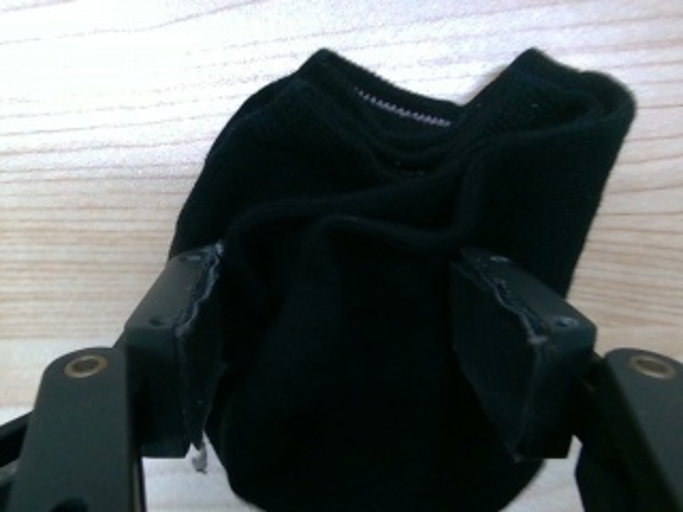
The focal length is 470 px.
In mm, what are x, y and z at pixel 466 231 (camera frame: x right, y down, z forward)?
(24, -5, 92)

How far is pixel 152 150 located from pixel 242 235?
0.122ft

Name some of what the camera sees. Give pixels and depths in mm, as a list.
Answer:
- black cloth (404, 310): 95 mm

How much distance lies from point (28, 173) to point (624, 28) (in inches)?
5.60

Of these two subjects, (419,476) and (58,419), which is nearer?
(58,419)

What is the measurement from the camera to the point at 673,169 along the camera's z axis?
0.377 ft

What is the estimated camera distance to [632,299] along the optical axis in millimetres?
120

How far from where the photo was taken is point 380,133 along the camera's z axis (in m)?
0.093

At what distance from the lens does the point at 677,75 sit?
0.365 feet

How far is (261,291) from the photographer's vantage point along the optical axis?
0.094 metres

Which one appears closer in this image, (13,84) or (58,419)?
(58,419)

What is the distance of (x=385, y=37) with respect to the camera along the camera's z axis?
0.347 feet

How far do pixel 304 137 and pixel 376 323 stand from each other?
0.040 meters

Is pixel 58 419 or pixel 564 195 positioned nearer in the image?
pixel 58 419

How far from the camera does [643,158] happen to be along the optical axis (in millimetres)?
114

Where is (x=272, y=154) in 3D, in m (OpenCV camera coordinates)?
(-0.014, -0.020, 0.090)

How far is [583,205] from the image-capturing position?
92 millimetres
